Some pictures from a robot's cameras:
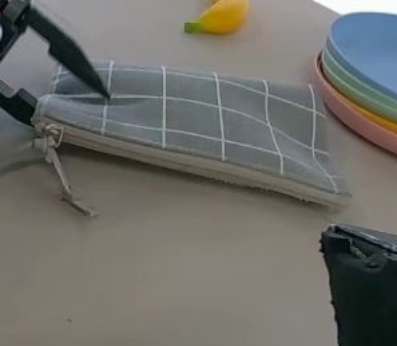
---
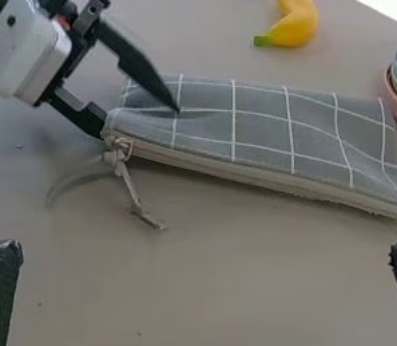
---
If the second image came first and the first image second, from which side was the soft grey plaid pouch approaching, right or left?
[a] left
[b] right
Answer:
b
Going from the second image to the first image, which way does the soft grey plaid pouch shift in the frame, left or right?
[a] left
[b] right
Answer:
a
